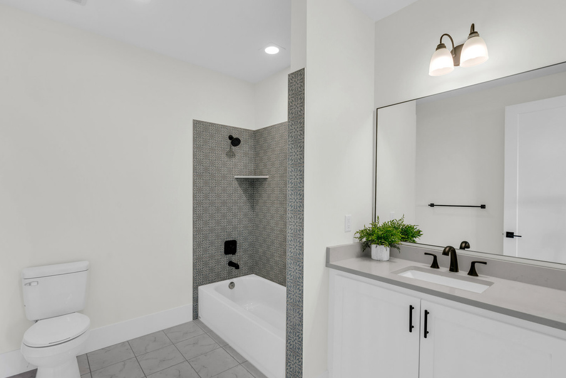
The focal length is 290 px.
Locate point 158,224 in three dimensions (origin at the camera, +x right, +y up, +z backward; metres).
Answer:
(-1.19, -0.34, -2.76)

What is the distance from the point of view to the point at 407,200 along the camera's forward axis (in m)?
2.08

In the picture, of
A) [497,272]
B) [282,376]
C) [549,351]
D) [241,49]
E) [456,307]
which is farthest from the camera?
[241,49]

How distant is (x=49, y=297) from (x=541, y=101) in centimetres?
332

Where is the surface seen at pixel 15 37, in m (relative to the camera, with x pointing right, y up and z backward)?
(-1.93, 1.09, -2.09)

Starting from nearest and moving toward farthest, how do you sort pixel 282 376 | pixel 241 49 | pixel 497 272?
pixel 497 272, pixel 282 376, pixel 241 49

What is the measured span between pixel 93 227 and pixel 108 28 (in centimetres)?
163

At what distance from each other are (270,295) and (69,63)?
2.77 meters

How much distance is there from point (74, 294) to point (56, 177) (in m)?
0.91

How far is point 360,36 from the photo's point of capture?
2.17 meters

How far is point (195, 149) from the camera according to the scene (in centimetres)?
301

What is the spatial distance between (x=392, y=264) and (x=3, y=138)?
2.82m

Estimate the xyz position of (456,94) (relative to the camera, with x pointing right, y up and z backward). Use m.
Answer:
(1.09, 0.59, -1.86)

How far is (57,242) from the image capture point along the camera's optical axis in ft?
7.30

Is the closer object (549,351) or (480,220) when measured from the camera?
(549,351)

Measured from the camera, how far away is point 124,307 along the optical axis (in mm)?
2557

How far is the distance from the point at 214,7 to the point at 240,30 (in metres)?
0.31

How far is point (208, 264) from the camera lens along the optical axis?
10.2 ft

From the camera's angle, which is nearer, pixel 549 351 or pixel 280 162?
pixel 549 351

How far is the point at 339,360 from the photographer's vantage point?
179 centimetres

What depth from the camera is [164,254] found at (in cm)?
279

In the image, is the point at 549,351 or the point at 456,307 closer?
the point at 549,351

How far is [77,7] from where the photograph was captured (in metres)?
2.10
